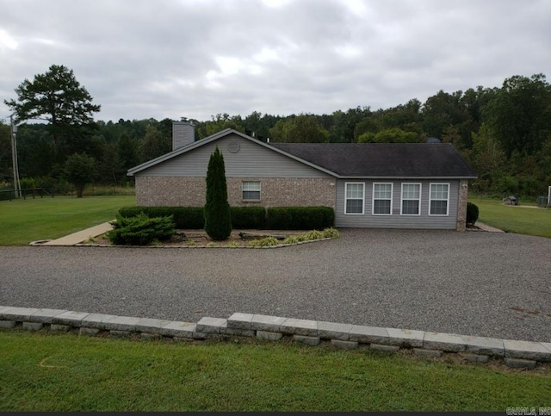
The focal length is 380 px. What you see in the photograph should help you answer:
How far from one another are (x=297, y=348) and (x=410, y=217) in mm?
14230

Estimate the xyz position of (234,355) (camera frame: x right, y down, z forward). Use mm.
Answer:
(-475, 1709, 4434)

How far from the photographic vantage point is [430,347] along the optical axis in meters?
4.50

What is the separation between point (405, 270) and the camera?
9.30 metres

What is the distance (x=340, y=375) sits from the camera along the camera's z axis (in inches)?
155

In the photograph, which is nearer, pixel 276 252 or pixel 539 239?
pixel 276 252

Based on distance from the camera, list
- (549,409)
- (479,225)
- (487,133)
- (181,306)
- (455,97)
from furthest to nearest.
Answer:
(455,97) → (487,133) → (479,225) → (181,306) → (549,409)

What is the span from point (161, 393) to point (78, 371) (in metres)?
1.05

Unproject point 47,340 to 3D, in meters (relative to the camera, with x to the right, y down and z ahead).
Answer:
(-2.90, 1.69, 4.86)

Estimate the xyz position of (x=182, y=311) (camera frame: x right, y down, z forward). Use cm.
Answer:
(-151, 167, 618)

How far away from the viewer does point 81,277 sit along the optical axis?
333 inches

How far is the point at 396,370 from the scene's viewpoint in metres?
4.04

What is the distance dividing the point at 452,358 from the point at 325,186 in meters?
13.6

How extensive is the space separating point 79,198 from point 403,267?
113 feet

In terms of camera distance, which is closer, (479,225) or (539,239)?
(539,239)

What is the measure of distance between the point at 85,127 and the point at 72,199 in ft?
76.5

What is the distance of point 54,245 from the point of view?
41.9ft

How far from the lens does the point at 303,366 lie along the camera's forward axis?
412 cm

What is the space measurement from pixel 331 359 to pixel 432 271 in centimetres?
577

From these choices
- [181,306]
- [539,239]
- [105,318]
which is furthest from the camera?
[539,239]

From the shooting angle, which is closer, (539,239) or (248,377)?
(248,377)

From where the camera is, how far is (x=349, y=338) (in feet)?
15.4

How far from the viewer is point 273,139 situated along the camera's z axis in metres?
65.9
